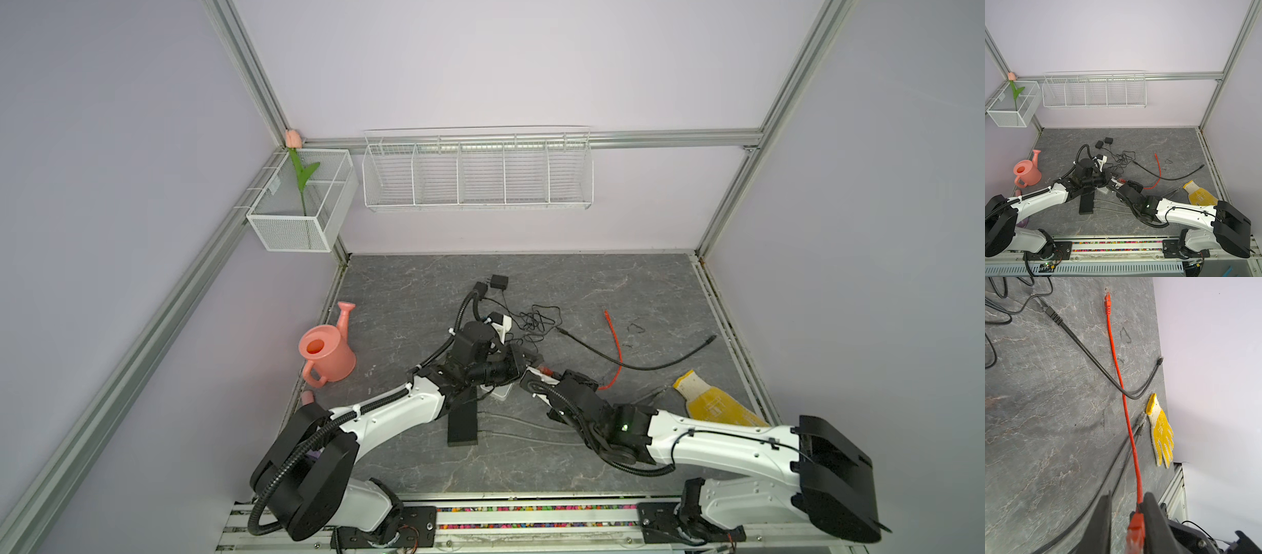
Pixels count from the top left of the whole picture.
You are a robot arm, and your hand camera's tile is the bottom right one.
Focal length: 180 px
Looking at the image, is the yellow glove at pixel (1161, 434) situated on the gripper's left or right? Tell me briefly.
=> Hmm, right.
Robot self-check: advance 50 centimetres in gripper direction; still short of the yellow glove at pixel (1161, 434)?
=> No.
